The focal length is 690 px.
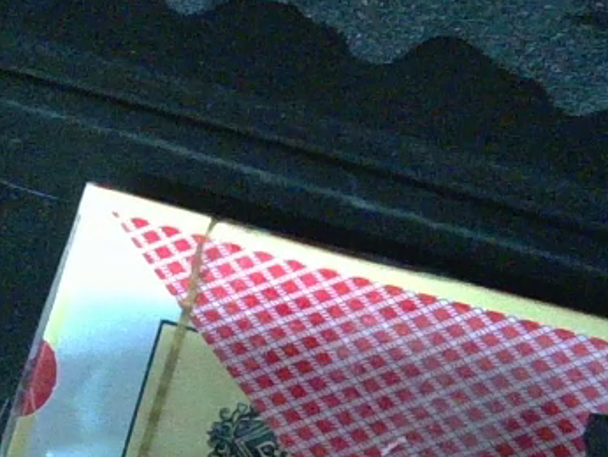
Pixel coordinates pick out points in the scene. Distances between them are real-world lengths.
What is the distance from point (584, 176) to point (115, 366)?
3.08 inches

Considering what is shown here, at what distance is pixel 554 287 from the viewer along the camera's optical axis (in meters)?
0.111

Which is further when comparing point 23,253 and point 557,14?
point 23,253

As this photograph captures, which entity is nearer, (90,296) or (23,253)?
(90,296)

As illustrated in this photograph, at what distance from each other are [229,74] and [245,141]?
12mm

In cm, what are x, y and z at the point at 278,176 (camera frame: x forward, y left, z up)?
(11.1, 0.4, 0.8)

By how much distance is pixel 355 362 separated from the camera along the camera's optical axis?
0.339ft

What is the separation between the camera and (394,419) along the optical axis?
0.102 metres

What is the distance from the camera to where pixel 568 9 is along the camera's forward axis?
0.094 metres

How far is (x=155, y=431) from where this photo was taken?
0.337ft

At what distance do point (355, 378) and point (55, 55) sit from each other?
2.91 inches

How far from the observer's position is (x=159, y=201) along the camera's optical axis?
0.360 feet

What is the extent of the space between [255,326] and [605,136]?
62 millimetres

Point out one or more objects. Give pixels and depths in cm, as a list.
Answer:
- red-backed card deck [352, 438]: 10.2 cm

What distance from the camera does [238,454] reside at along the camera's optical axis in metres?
0.102

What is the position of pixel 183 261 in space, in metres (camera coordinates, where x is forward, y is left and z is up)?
(0.106, 0.019, -0.005)

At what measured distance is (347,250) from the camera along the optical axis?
10.8 cm
